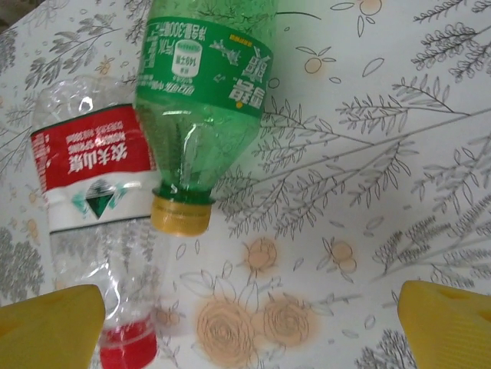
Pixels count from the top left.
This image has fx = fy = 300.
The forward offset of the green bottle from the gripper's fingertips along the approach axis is 5.4 cm.
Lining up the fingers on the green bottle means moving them 1.7 cm to the left and 5.1 cm up.
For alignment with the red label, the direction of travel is left.
